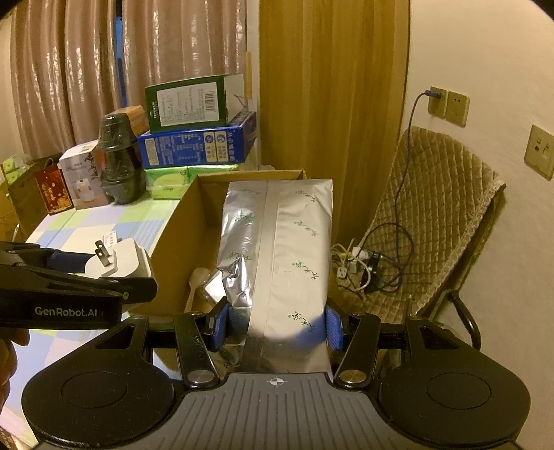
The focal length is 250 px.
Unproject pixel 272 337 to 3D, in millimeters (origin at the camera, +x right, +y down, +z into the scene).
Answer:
(-2, 44, 113)

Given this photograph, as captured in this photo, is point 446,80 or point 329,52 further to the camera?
point 329,52

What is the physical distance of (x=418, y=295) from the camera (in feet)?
2.082

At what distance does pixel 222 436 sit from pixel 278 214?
11.9 cm

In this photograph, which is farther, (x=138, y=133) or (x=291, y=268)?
(x=138, y=133)

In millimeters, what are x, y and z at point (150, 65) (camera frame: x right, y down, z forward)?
(-752, -1045, 1164)

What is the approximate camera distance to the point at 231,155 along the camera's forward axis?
0.569 metres

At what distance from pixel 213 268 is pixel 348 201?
0.657 m

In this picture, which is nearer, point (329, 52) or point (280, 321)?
point (280, 321)

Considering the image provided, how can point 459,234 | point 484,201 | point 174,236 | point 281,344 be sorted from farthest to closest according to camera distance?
point 459,234, point 484,201, point 174,236, point 281,344

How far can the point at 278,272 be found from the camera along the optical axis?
127mm

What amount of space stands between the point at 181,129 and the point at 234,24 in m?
1.079

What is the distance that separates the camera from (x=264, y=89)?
0.665 m

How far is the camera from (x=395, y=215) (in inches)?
29.90

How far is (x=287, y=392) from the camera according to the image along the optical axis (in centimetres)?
5.3

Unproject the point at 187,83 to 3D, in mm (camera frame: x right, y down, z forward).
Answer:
(-194, -341, 471)

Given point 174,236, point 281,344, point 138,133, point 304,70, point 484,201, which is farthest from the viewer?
point 304,70

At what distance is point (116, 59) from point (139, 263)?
1618mm

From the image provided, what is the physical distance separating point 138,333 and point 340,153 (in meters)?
0.853

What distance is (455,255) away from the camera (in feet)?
1.661

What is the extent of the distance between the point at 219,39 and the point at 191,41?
0.157 meters

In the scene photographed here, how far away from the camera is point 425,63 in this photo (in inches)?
21.85

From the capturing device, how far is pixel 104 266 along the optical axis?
172 mm
